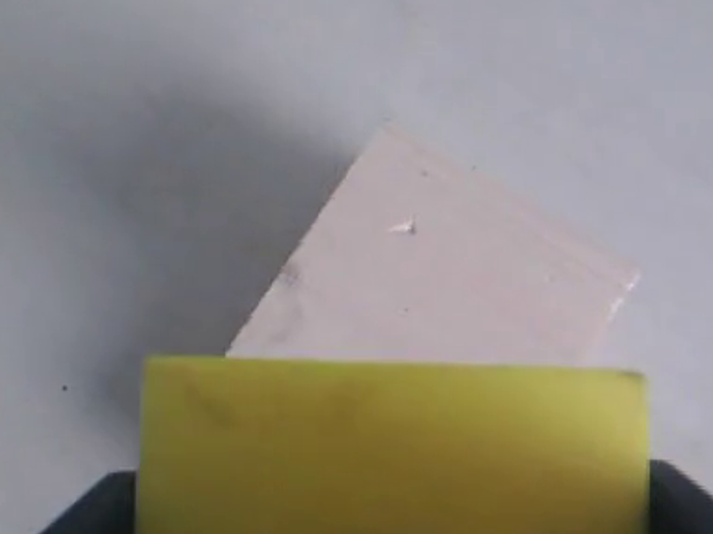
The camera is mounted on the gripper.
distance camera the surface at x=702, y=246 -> around 310 millimeters
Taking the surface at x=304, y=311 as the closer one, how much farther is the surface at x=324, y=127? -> around 93 millimeters
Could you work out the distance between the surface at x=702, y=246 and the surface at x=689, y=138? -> around 38 millimeters
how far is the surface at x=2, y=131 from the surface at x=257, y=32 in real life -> around 105 millimeters
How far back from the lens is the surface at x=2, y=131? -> around 356 millimeters
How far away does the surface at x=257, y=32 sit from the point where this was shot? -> around 347 millimeters
